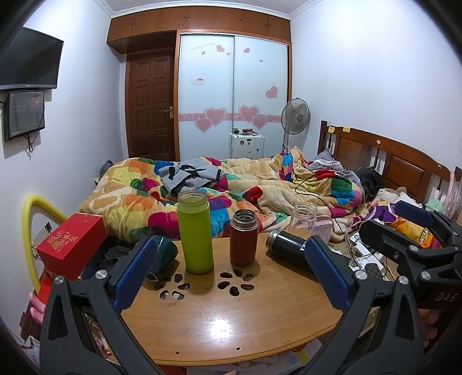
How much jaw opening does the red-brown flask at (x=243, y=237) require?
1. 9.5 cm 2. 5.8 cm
2. 5.8 cm
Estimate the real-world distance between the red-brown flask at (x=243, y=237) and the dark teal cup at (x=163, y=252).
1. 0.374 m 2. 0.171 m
2. 0.171 m
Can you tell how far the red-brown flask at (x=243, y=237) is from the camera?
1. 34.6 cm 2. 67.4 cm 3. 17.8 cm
1. 34.6 cm
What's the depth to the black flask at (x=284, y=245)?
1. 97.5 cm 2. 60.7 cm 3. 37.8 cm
3. 37.8 cm
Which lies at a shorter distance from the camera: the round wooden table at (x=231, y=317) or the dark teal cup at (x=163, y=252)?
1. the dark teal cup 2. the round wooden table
2. the round wooden table
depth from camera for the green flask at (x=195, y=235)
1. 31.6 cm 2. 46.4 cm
1. 31.6 cm
